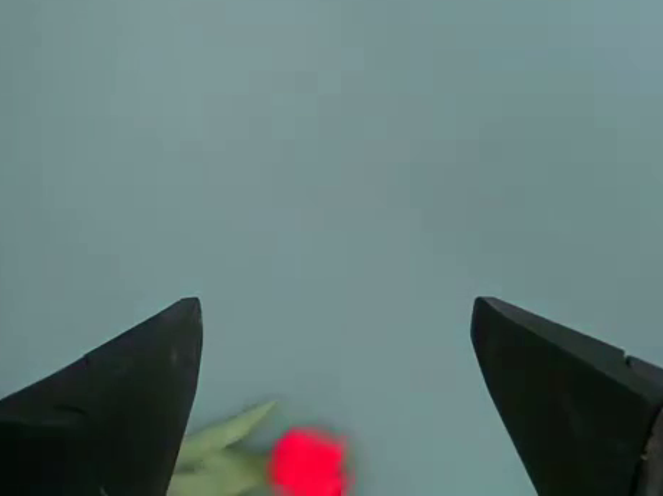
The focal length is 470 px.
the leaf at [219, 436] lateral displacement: 67 millimetres to the left
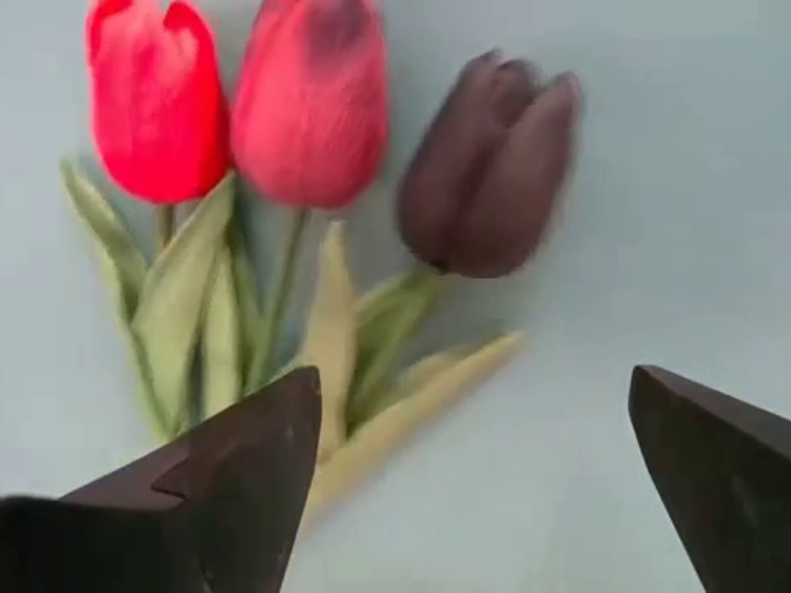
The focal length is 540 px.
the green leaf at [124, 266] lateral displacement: 97 millimetres to the left
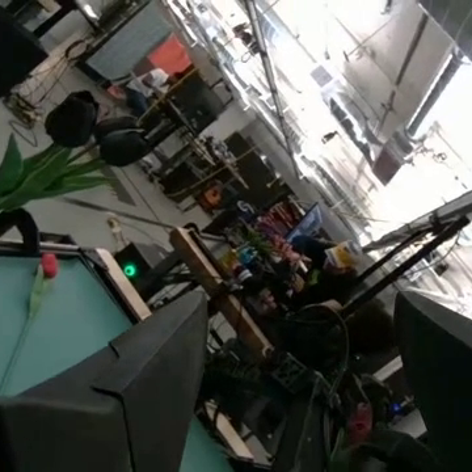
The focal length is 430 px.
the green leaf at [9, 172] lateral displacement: 223 millimetres to the left
